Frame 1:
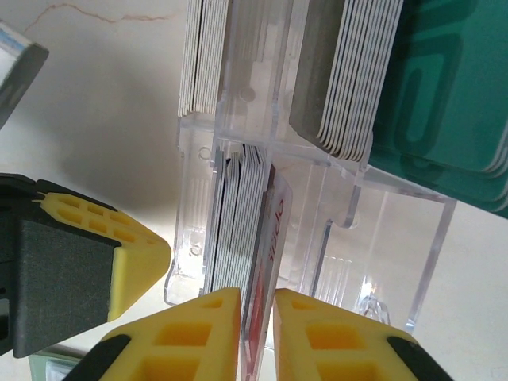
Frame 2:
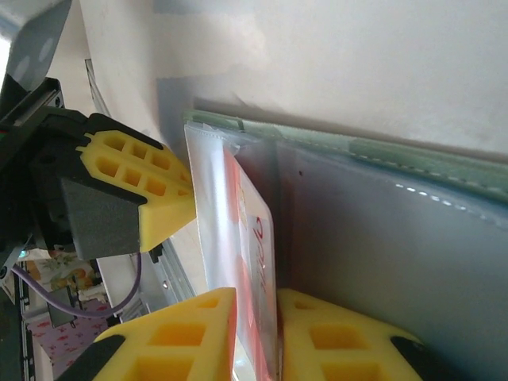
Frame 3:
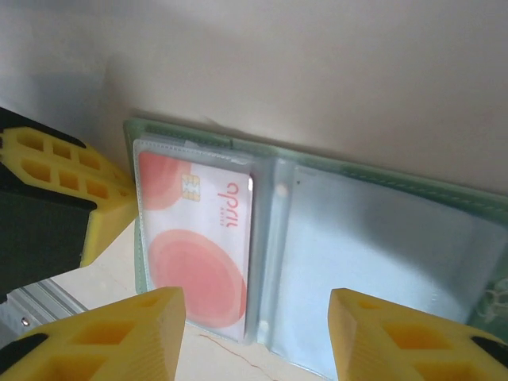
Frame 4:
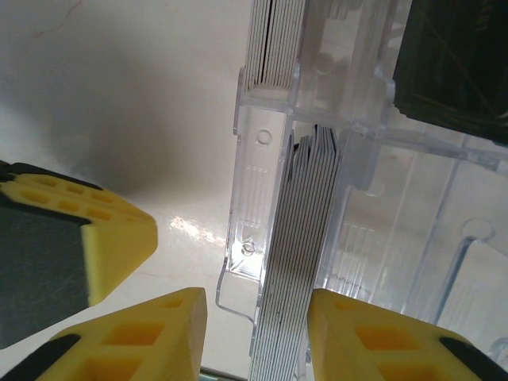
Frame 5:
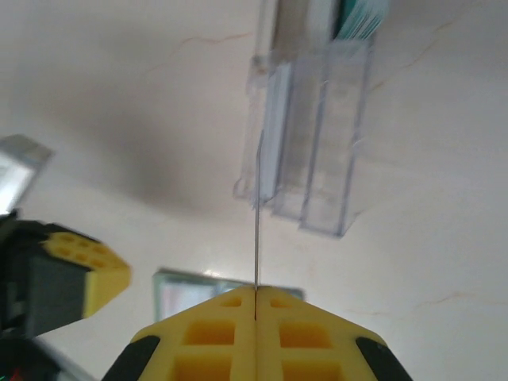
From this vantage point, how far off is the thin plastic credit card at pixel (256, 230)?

286 mm

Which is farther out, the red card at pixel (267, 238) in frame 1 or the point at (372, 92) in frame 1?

The red card at pixel (267, 238) in frame 1

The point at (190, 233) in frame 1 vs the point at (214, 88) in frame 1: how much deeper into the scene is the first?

75 mm

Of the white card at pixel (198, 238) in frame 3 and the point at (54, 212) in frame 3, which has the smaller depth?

The point at (54, 212) in frame 3

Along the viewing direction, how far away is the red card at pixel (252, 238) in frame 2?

87 mm

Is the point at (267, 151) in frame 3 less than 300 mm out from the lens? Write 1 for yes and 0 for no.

1

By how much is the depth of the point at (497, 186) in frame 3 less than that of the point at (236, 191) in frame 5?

201 mm

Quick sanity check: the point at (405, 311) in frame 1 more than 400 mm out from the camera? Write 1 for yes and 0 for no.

0

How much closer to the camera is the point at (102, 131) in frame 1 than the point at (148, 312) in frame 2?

442 mm

